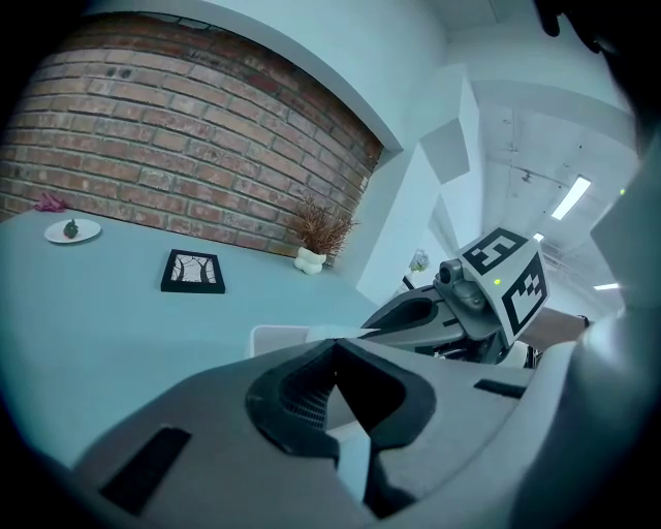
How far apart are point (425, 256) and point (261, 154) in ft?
3.82

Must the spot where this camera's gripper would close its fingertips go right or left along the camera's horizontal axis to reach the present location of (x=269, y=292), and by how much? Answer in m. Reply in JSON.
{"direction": "left", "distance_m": 0.149}

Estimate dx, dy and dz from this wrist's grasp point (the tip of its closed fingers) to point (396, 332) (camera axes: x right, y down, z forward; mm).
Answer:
(55, 14, 28)

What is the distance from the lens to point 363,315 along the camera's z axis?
429 mm

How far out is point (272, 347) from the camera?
16.8 centimetres

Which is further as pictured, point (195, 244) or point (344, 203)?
point (344, 203)

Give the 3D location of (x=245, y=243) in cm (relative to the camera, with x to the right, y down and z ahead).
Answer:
(-31.2, -7.3, 52.2)

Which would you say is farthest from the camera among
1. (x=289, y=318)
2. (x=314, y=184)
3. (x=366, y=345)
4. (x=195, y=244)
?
(x=314, y=184)

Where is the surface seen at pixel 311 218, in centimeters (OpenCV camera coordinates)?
(-6.3, -14.1, 47.7)

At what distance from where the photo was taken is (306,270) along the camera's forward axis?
542mm

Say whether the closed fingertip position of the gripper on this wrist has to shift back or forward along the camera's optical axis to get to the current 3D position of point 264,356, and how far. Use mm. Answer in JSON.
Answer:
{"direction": "back", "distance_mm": 39}

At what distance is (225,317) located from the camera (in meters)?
0.21

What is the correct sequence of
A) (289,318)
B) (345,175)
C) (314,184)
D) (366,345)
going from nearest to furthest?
1. (366,345)
2. (289,318)
3. (314,184)
4. (345,175)

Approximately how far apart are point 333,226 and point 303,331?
1.269 feet

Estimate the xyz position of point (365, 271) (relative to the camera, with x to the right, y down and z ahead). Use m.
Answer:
(0.150, 0.035, 0.683)

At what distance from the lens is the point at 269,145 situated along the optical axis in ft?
1.40

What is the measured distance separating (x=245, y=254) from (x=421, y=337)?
1.686 ft

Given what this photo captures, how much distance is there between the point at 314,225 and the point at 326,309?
257 millimetres

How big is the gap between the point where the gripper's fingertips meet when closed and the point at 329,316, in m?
0.25

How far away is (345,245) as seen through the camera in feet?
2.54

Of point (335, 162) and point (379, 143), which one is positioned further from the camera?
point (379, 143)

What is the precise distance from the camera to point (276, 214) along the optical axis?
1.799 ft

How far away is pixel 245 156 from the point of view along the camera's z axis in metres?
0.40

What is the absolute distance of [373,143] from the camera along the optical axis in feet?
2.11

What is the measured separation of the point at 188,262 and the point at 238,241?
0.26 metres

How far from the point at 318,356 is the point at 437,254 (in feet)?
7.61
